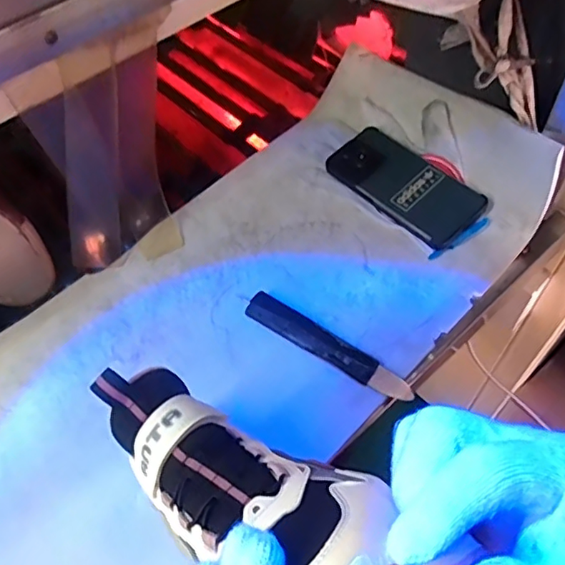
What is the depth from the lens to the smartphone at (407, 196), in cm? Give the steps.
Edges: (347, 142), (467, 229)
Real size across the view ≈ 15.8 cm
Apparent size = √((467 − 347)² + (229 − 142)²) = 148 px
Focal length ≈ 560 px
Distance = focal length × real size / apparent size = 560 × 15.8 / 148 = 59.8 cm
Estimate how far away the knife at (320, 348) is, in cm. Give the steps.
Edges: (250, 300), (414, 399)
Real size across the view ≈ 17.2 cm
Apparent size = √((414 − 250)² + (399 − 300)²) = 192 px
Distance = focal length × real size / apparent size = 560 × 17.2 / 192 = 50.2 cm
